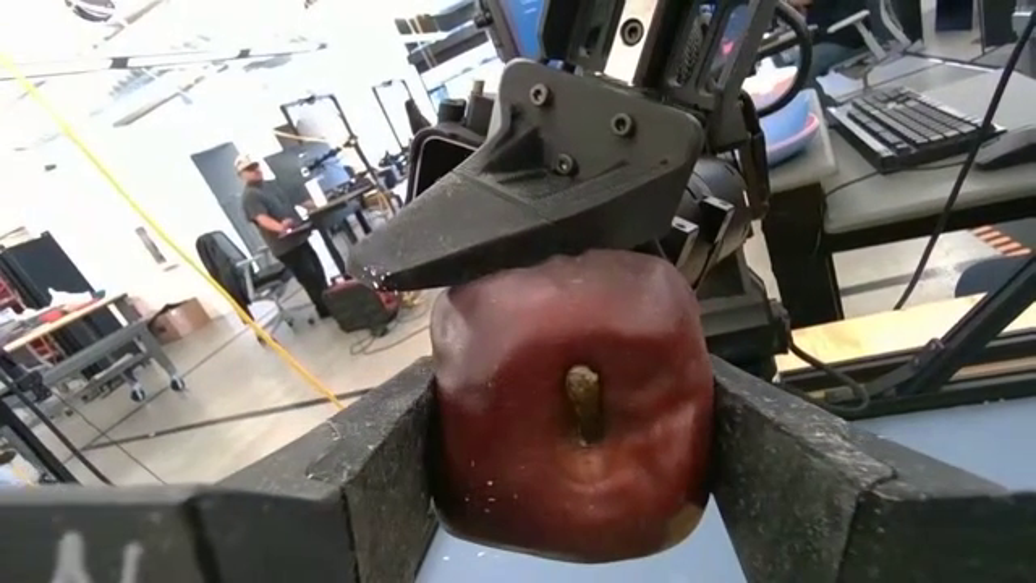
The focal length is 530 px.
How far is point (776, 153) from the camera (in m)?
0.767
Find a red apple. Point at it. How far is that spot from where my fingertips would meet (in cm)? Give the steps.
Where the fingertips would meet: pixel (571, 389), depth ≈ 11.0 cm
Red apple: pixel (572, 387), depth ≈ 8.1 cm
Forward = object depth - fingertip depth = 8.1 - 11.0 = -2.9 cm
Right of the fingertips ≈ -0.2 cm
Down from the fingertips ≈ -0.5 cm
Straight-line distance = √(forward² + right² + down²) = √((-2.9)² + (-0.2)² + (-0.5)²) = 2.9 cm
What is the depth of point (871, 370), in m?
0.531
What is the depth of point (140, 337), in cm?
449.9
